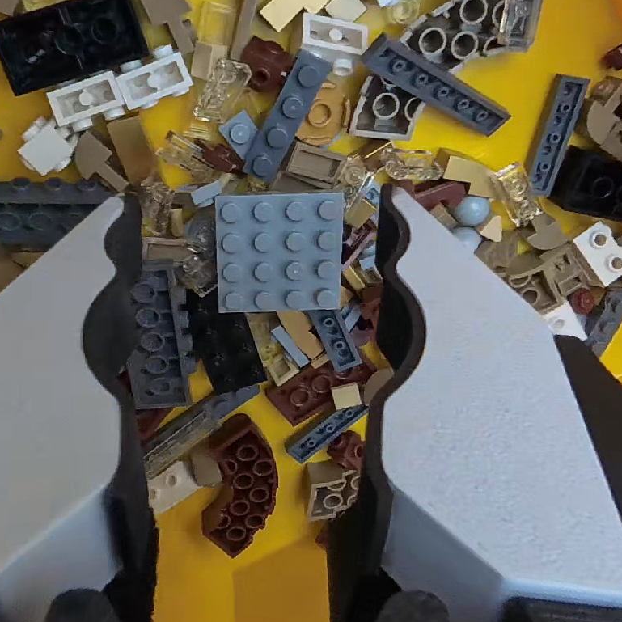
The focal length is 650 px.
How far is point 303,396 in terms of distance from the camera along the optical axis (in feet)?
0.669

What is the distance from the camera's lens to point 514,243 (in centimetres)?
18.8

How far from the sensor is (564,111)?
17.1cm

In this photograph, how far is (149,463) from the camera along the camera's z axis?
20.4 cm

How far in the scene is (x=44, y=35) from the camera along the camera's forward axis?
5.33 inches

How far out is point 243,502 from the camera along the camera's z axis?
21.6cm
